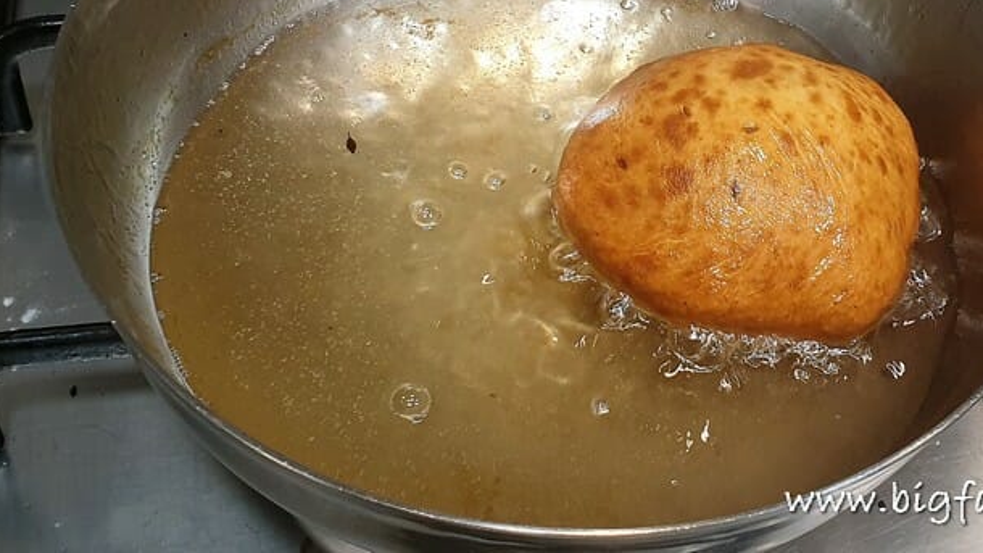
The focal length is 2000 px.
> does the golden brown fried bun located at (745, 194) exceed 30 cm in distance from the camera
Return a boolean.
True
> The golden brown fried bun located at (745, 194) and the point at (437, 7): distance? Round it.
~16 cm.
> Guess how far the point at (437, 7) is from the lens. Round it.
~67 cm.
> What's the distance from my viewpoint to the point at (335, 370)? Round it.
~56 cm.
> Tell me how far into the scene the point at (463, 116) sits, measured from the camera. Round it.
~63 cm.
> What's the z-distance of the point at (676, 239) from the camera? Round it.
~55 cm.
> dist the point at (335, 370) to the point at (463, 116)? Round it.
~10 cm.
